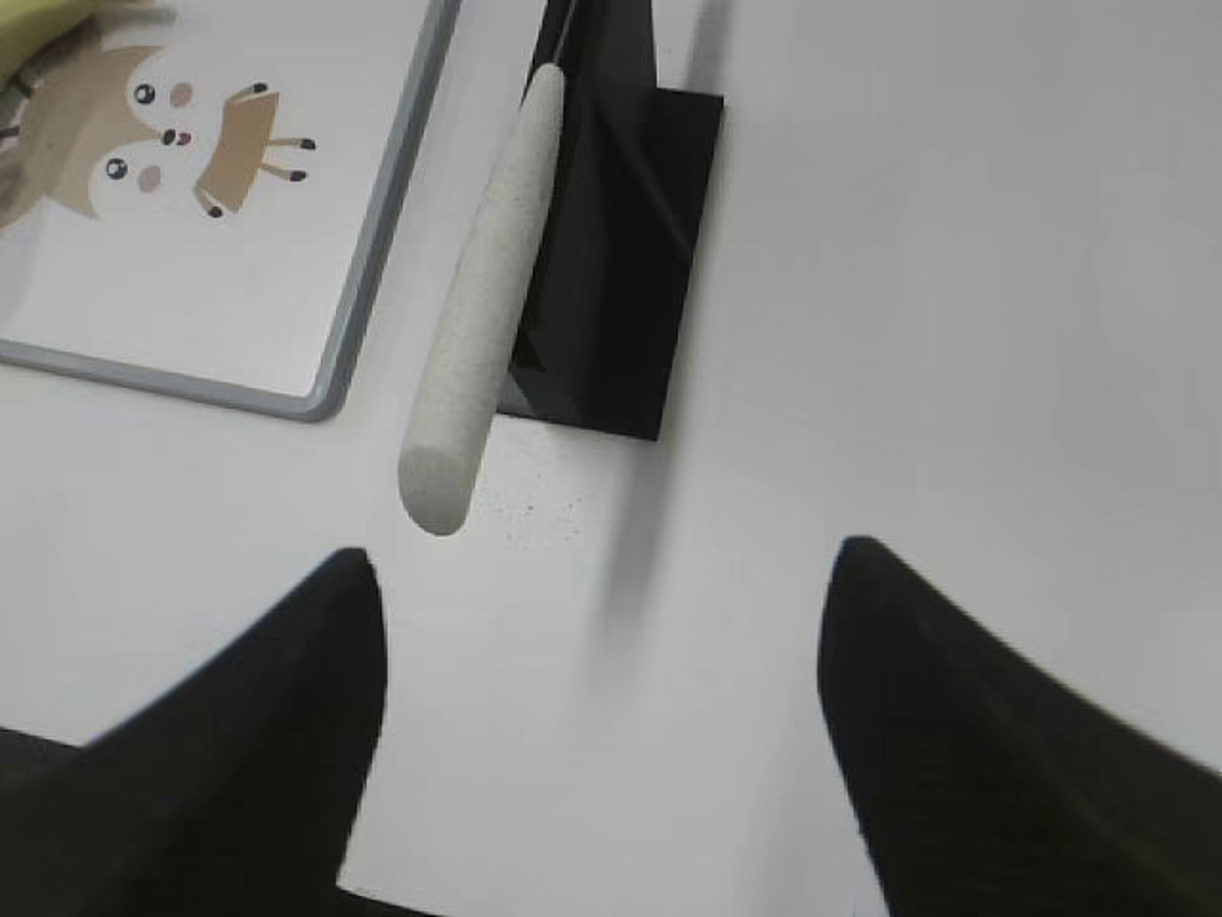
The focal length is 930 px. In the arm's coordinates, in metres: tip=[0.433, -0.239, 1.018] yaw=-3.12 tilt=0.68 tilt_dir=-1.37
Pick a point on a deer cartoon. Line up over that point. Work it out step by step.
Deer cartoon: pixel (79, 134)
Going straight down, the gripper lands at: (684, 642)
Error right in the picture ≈ -0.268 m
Error up in the picture ≈ 0.227 m
Picture right, in the arm's axes = (cos(yaw), sin(yaw)) = (cos(-3.12), sin(-3.12)) = (-1.000, -0.022)
Picture up, in the arm's axes = (-sin(yaw), cos(yaw)) = (0.022, -1.000)
Move = error right * picture right + error up * picture up = -0.268 * (-1.000, -0.022) + 0.227 * (0.022, -1.000) = (0.273, -0.221) m
Goal = tip + move = (0.433, -0.239) + (0.273, -0.221) = (0.706, -0.460) m
Distance to move = sqrt(0.273^2 + (-0.221)^2) = 0.351 m
Lined up already (within 0.02 m)? 0.351 >= 0.02, so no
